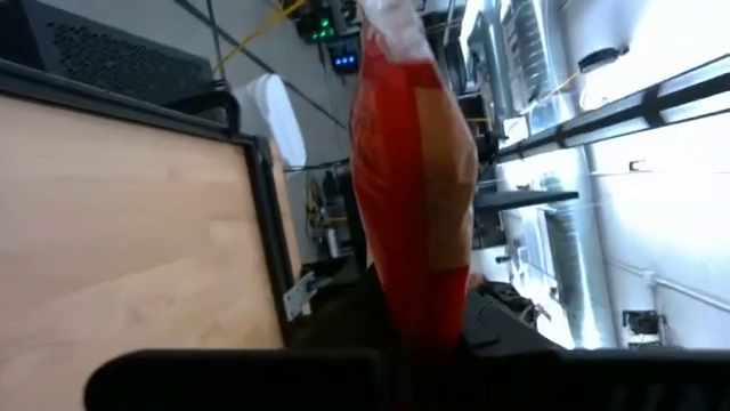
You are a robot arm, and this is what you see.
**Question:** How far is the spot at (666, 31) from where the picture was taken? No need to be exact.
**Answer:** 258 centimetres, roughly.

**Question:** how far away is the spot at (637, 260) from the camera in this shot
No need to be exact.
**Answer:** 330 centimetres from the camera.

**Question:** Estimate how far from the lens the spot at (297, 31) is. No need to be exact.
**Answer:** 436 centimetres.

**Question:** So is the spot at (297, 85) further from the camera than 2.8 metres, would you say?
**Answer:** Yes

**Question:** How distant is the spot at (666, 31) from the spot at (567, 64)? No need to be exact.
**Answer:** 134 centimetres or so.

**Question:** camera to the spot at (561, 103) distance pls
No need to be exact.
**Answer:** Around 391 centimetres.

